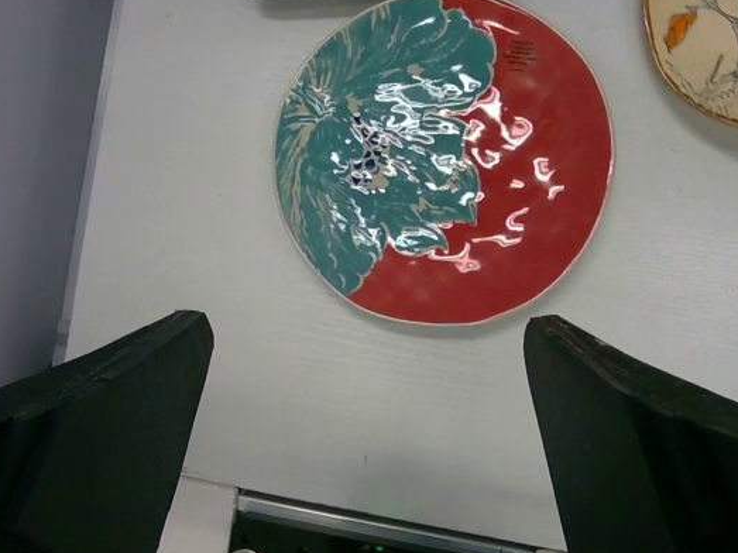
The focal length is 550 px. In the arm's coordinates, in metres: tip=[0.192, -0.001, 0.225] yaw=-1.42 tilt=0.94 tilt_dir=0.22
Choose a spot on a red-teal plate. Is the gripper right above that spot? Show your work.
Red-teal plate: pixel (446, 154)
Spot straight below the gripper: (409, 306)
Offset right in the picture ≈ 0.024 m
Offset up in the picture ≈ 0.099 m
Picture right, in the arm's axes = (cos(yaw), sin(yaw)) = (cos(-1.42), sin(-1.42)) = (0.150, -0.989)
Picture up, in the arm's axes = (-sin(yaw), cos(yaw)) = (0.989, 0.150)
Move = offset right × picture right + offset up × picture up = 0.024 × (0.150, -0.989) + 0.099 × (0.989, 0.150) = (0.102, -0.009) m
Goal = tip + move = (0.192, -0.001) + (0.102, -0.009) = (0.294, -0.010) m
Distance to move = √(0.102² + (-0.009)²) = 0.102 m
Lined up (within 0.02 m)? 0.102 ≥ 0.02, so no
